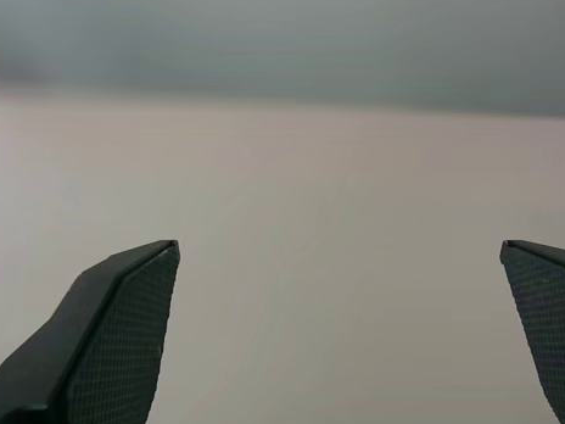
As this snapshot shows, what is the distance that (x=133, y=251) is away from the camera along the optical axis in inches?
3.61

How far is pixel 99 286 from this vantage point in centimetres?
7.3

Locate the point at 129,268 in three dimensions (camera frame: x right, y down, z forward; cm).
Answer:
(-2.5, 0.9, 7.9)

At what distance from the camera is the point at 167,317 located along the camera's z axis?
0.10 meters

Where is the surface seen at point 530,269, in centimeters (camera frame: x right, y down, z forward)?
(4.7, 1.1, 9.0)

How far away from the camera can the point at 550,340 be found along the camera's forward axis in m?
0.08

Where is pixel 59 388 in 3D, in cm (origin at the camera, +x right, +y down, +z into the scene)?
(-2.7, 2.1, 5.7)

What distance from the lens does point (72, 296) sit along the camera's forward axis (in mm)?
72

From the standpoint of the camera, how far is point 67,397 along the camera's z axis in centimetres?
5.8

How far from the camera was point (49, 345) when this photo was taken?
0.207 ft

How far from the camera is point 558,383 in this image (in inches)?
3.25

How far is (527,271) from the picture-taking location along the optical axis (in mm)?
91
